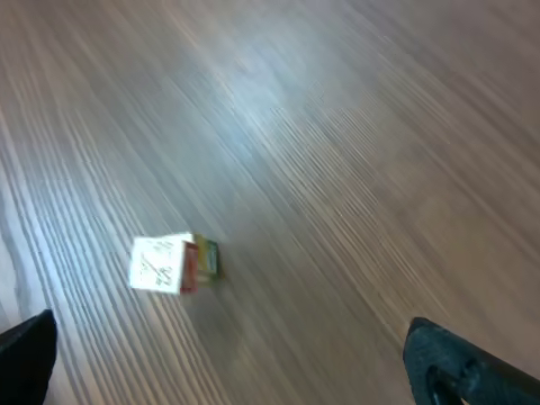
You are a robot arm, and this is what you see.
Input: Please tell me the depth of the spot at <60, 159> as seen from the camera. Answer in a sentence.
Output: The spot at <60, 159> has a depth from the camera of 327 mm.
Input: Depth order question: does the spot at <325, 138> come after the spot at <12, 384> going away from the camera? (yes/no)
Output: Yes
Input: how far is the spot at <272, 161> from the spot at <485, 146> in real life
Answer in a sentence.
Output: The distance of the spot at <485, 146> from the spot at <272, 161> is about 156 mm.
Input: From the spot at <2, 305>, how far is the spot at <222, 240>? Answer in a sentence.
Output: distance from the spot at <2, 305> to the spot at <222, 240> is roughly 212 mm
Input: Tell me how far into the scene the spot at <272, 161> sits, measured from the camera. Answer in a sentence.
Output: The spot at <272, 161> appears at a camera distance of 300 mm.
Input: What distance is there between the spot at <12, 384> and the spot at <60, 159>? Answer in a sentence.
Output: Taking depth into account, the spot at <12, 384> and the spot at <60, 159> are 303 mm apart.
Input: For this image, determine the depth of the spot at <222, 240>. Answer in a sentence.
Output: The range from the camera to the spot at <222, 240> is 292 mm.
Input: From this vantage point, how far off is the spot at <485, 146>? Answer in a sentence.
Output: The camera sees the spot at <485, 146> at a depth of 284 mm.
